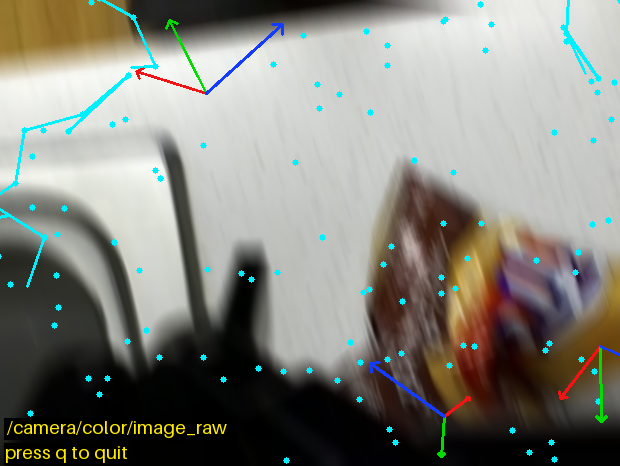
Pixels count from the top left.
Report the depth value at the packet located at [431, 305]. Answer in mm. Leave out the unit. 258
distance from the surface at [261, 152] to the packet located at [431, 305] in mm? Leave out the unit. 101
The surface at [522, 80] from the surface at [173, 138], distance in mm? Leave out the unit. 155
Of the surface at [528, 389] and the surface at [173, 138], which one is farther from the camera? surface at [173, 138]
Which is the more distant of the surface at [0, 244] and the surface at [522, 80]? surface at [0, 244]
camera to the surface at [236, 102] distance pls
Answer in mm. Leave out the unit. 294
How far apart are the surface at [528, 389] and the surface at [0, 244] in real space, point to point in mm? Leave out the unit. 245
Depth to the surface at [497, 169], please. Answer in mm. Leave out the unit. 281
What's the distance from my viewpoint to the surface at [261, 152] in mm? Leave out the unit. 294
